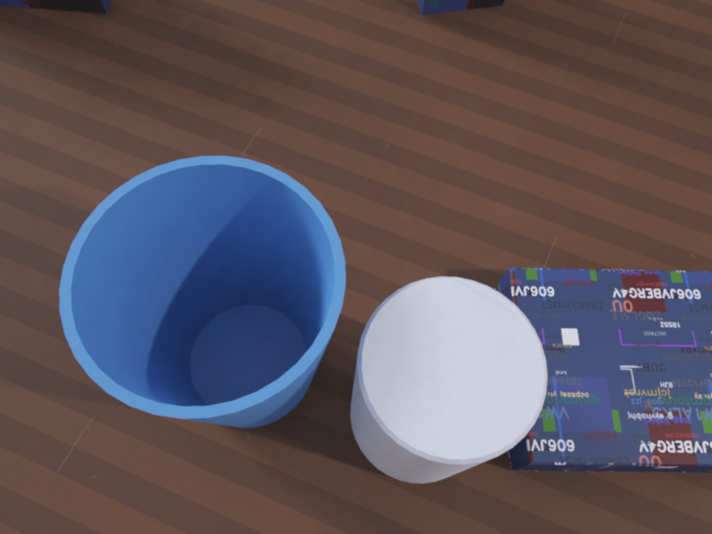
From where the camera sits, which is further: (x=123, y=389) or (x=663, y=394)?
(x=663, y=394)

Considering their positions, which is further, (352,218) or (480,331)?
(352,218)

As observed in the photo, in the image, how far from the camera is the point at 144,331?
8.10 inches

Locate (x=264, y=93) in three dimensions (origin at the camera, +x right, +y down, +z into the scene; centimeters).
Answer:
(-4.7, -8.9, 30.7)

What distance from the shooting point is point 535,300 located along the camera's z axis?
23.8 centimetres

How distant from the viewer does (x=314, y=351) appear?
0.157 m

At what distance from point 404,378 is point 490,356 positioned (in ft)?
0.084

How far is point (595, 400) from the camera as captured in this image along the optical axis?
22.3cm

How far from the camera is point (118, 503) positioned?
0.752ft

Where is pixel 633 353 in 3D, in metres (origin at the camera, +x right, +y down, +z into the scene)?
(0.107, 0.033, 0.231)

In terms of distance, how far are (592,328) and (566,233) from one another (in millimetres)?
61

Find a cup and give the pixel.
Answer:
[205,291]

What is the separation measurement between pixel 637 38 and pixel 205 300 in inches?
10.64

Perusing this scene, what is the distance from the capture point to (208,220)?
202mm

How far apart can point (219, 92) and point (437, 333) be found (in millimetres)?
195

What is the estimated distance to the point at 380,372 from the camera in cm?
16.9

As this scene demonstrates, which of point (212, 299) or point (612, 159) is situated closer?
point (212, 299)

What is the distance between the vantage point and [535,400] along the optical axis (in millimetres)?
167
